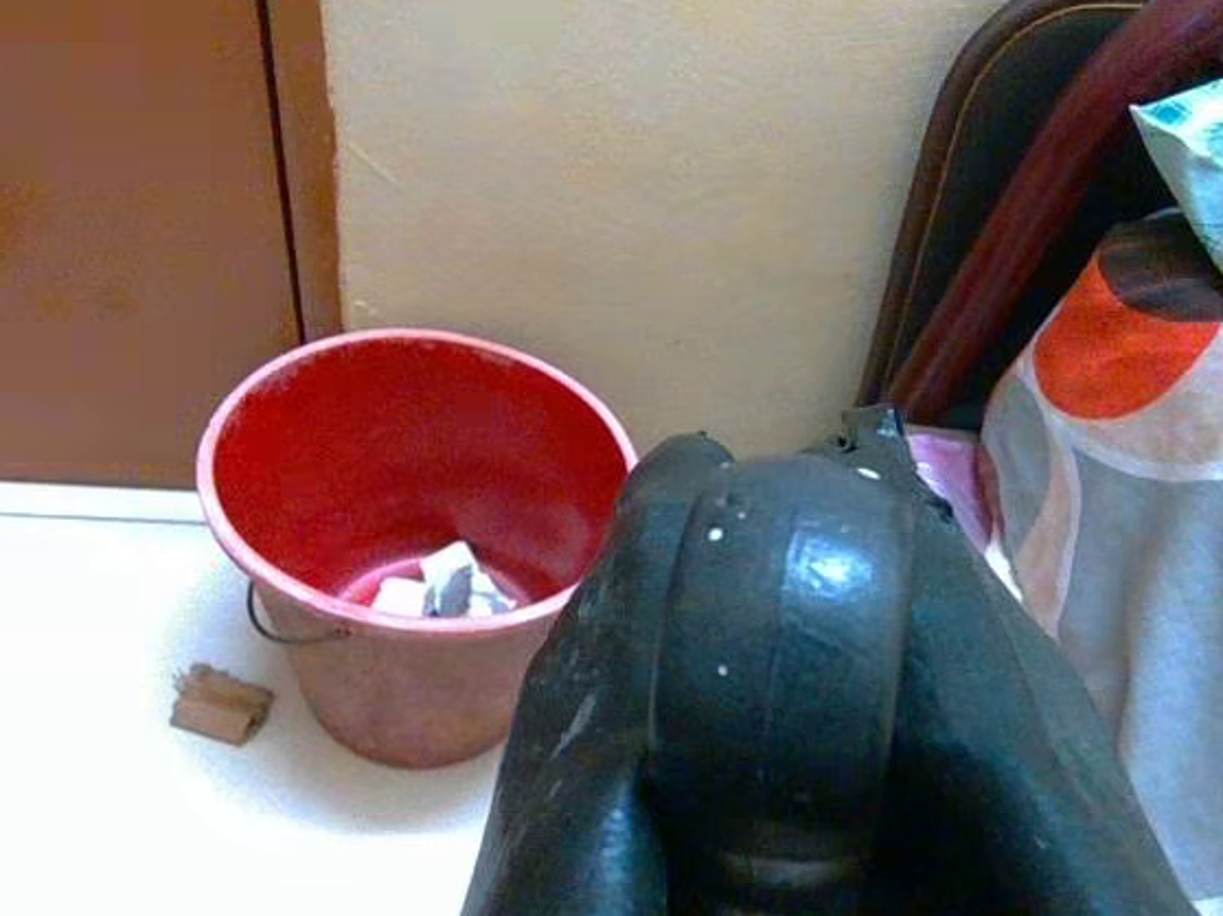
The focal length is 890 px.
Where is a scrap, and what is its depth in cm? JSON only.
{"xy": [222, 704], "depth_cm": 71.9}
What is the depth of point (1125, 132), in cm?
51.5
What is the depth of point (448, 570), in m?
0.803
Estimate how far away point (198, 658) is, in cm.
76.1
